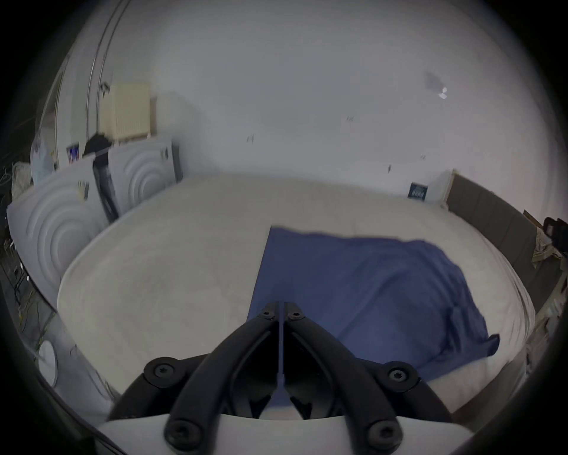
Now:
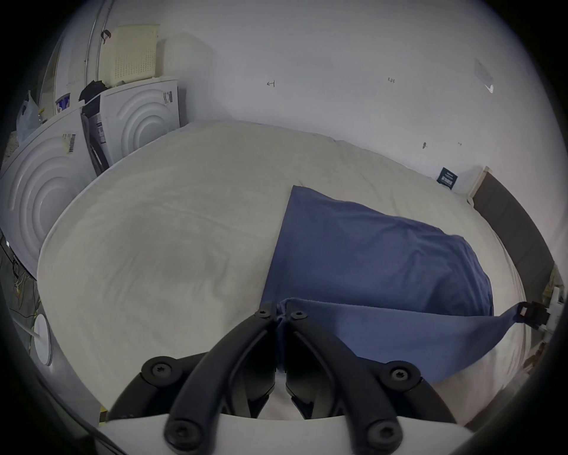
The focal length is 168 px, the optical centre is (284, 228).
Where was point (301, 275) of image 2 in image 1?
[277, 284]
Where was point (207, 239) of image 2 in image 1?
[214, 268]
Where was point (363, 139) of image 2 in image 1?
[334, 176]
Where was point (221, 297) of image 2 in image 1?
[226, 301]
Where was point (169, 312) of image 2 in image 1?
[192, 313]
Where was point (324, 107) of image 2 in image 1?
[297, 154]
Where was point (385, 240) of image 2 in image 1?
[343, 256]
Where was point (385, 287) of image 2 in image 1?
[342, 287]
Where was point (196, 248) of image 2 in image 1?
[207, 274]
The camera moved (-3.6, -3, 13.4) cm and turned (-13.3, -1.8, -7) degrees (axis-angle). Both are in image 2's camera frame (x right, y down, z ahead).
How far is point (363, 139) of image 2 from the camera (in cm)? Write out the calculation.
Match in image 1: (334, 176)
Lens distortion: too large to triangulate
Depth by eye ≈ 82.7 cm
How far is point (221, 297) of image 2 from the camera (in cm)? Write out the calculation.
Match in image 1: (226, 301)
Lens distortion: too large to triangulate
Depth by eye ≈ 19.2 cm
